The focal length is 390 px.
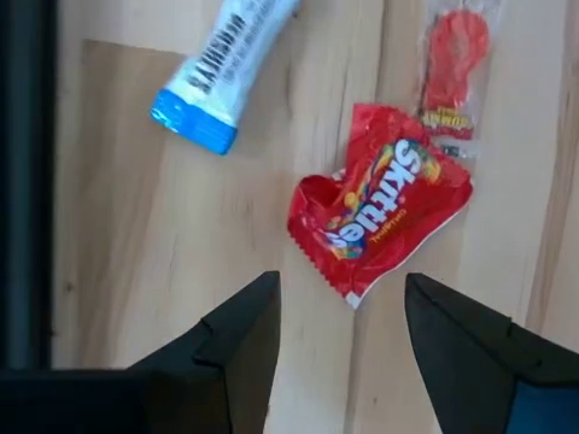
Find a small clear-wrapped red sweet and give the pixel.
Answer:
(455,60)

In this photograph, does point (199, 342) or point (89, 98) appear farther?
point (89, 98)

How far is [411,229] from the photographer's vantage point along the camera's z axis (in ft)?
0.563

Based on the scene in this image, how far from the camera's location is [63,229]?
16.5 cm

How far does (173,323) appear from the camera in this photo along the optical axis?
17.6 centimetres

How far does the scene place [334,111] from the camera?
171 mm

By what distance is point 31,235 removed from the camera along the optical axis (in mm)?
155

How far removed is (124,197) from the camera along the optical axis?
166mm

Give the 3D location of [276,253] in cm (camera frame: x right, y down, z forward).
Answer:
(-0.6, 1.7, 17.7)

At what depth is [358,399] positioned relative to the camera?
19.3 cm

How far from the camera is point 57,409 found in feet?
0.121

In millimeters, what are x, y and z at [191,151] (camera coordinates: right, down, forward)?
(-41, -28, 166)

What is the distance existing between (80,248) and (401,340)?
0.152m

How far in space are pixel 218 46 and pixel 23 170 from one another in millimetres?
86

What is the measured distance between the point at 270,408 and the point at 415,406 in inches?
2.95

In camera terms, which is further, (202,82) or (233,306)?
(202,82)

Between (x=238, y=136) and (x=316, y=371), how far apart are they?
0.116 metres

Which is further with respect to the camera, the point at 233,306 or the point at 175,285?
the point at 175,285

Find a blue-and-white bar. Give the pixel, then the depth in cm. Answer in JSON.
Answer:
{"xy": [220, 76], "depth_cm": 14.8}
